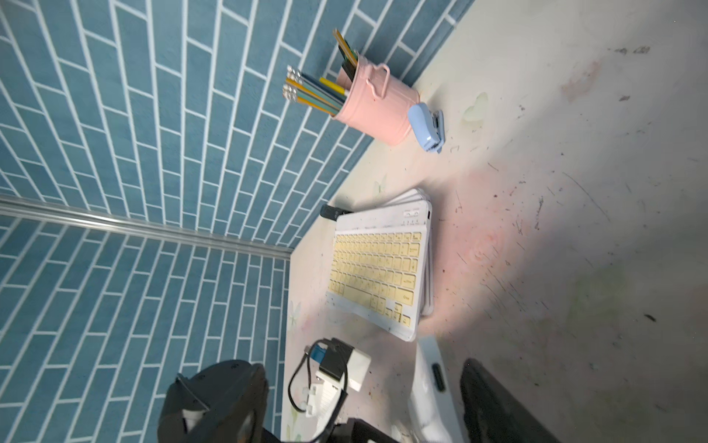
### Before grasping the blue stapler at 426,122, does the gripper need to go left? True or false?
false

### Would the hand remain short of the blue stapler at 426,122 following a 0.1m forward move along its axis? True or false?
true

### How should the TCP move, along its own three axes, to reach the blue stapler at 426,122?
right: 0.087m, up: 0.059m, forward: 0.282m

